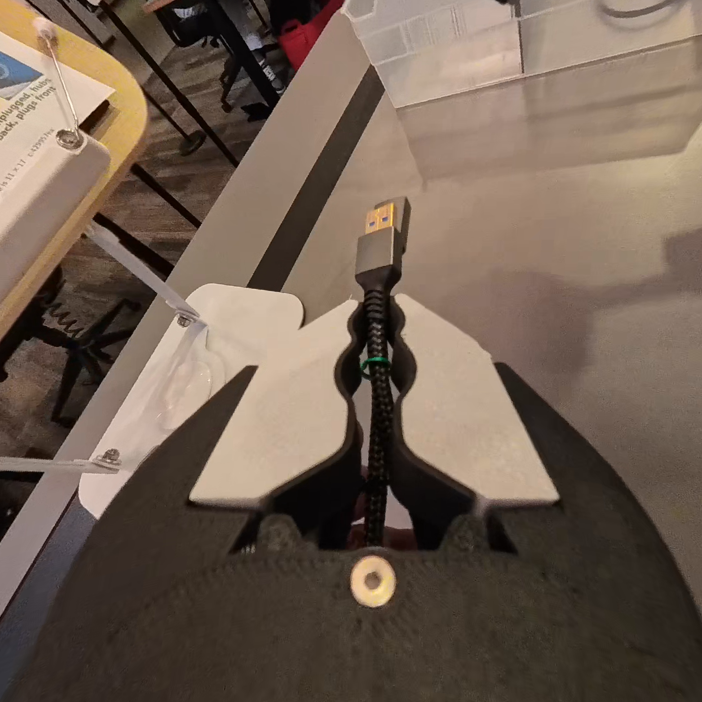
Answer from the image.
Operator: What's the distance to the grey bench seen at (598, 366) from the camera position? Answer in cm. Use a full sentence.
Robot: Along the camera's viewing axis, the grey bench seen at (598, 366) is 19.5 cm out.
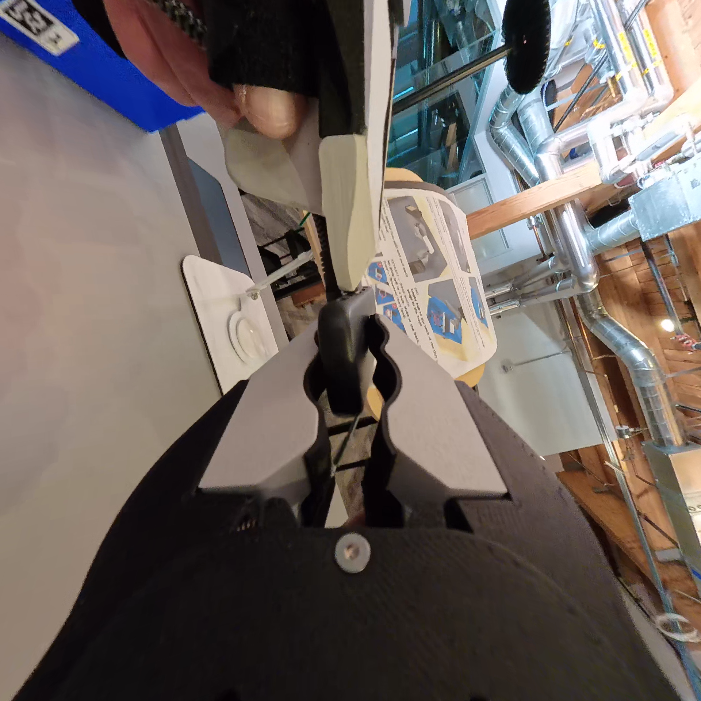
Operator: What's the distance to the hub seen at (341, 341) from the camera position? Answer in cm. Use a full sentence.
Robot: Along the camera's viewing axis, the hub seen at (341, 341) is 9.5 cm out.
